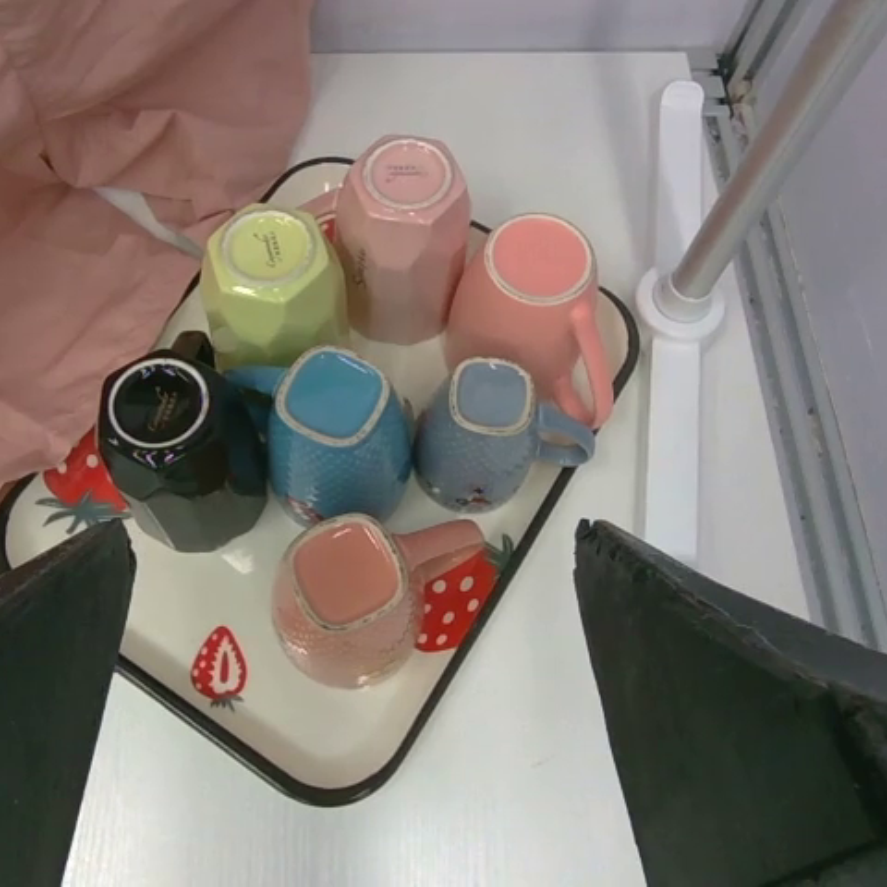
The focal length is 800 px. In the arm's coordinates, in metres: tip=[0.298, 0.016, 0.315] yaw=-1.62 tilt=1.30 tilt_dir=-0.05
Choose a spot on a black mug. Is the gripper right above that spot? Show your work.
Black mug: at (180, 442)
Where the gripper would land: (360, 706)
Error right in the picture ≈ -0.081 m
Error up in the picture ≈ 0.103 m
Picture right, in the arm's axes = (cos(yaw), sin(yaw)) = (cos(-1.62), sin(-1.62)) = (-0.049, -0.999)
Picture up, in the arm's axes = (-sin(yaw), cos(yaw)) = (0.999, -0.049)
Move = error right · picture right + error up · picture up = -0.081 · (-0.049, -0.999) + 0.103 · (0.999, -0.049) = (0.107, 0.076) m
Goal = tip + move = (0.298, 0.016) + (0.107, 0.076) = (0.405, 0.092) m
Distance to move = √(0.107² + 0.076²) = 0.131 m
Lined up (within 0.02 m)? 0.131 ≥ 0.02, so no
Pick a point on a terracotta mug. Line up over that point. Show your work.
Terracotta mug: at (522, 313)
Where the gripper would land: (360, 706)
Error right in the picture ≈ 0.084 m
Error up in the picture ≈ 0.183 m
Picture right, in the arm's axes = (cos(yaw), sin(yaw)) = (cos(-1.62), sin(-1.62)) = (-0.049, -0.999)
Picture up, in the arm's axes = (-sin(yaw), cos(yaw)) = (0.999, -0.049)
Move = error right · picture right + error up · picture up = 0.084 · (-0.049, -0.999) + 0.183 · (0.999, -0.049) = (0.179, -0.093) m
Goal = tip + move = (0.298, 0.016) + (0.179, -0.093) = (0.477, -0.077) m
Distance to move = √(0.179² + (-0.093)²) = 0.202 m
Lined up to begin with (within 0.02 m)? 0.202 ≥ 0.02, so no
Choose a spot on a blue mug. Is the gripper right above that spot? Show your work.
Blue mug: at (485, 433)
Where the gripper would land: (360, 706)
Error right in the picture ≈ 0.062 m
Error up in the picture ≈ 0.119 m
Picture right, in the arm's axes = (cos(yaw), sin(yaw)) = (cos(-1.62), sin(-1.62)) = (-0.049, -0.999)
Picture up, in the arm's axes = (-sin(yaw), cos(yaw)) = (0.999, -0.049)
Move = error right · picture right + error up · picture up = 0.062 · (-0.049, -0.999) + 0.119 · (0.999, -0.049) = (0.116, -0.068) m
Goal = tip + move = (0.298, 0.016) + (0.116, -0.068) = (0.414, -0.052) m
Distance to move = √(0.116² + (-0.068)²) = 0.134 m
Lined up (within 0.02 m)? 0.134 ≥ 0.02, so no
